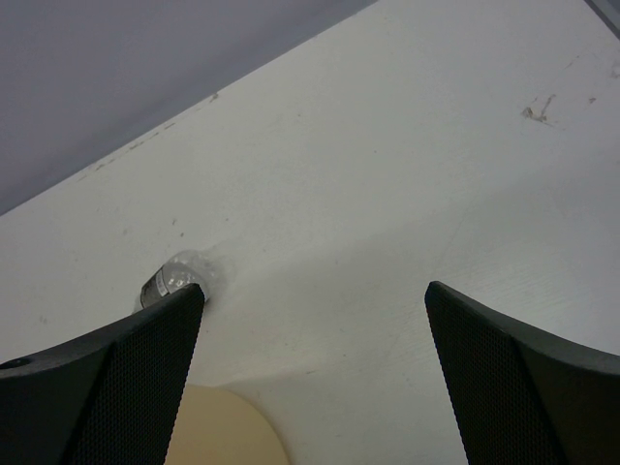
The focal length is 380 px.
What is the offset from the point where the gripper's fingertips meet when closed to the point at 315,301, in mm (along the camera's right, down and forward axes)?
(-1, 49, 254)

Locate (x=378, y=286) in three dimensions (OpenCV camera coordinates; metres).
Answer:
(0.061, 0.048, 0.383)

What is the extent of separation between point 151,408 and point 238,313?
0.34 m

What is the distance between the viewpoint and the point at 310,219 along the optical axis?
43.7 centimetres

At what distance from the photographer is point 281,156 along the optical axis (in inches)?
18.97

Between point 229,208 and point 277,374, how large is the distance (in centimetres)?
21.4

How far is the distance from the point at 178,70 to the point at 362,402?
0.51 m

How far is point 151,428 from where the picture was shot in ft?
0.34

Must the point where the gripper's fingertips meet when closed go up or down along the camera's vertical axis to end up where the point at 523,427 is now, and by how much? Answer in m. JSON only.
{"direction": "down", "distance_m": 0.022}

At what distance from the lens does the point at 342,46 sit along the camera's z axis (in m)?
0.50

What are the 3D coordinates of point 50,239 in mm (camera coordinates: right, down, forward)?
(-432, 2, 610)

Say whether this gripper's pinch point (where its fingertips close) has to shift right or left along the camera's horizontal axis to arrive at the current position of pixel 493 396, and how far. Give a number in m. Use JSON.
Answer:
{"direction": "right", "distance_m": 0.045}

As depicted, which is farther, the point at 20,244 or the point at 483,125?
the point at 20,244

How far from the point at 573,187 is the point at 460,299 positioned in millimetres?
298

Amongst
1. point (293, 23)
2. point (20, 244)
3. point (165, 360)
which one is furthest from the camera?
point (20, 244)

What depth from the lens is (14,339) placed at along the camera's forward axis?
567 millimetres

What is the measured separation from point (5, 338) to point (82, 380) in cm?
67.4

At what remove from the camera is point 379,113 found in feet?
1.47

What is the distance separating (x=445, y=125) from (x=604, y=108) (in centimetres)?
14.3

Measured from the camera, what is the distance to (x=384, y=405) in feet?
1.13

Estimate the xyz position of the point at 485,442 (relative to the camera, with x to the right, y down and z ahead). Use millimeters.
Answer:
(44, 53, 98)

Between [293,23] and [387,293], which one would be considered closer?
[387,293]

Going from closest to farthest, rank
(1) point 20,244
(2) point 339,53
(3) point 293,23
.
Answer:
(2) point 339,53 < (3) point 293,23 < (1) point 20,244

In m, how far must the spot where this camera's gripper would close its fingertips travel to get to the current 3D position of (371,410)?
0.25

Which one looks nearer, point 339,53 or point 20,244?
point 339,53

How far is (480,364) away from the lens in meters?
0.10

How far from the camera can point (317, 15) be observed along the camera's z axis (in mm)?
532
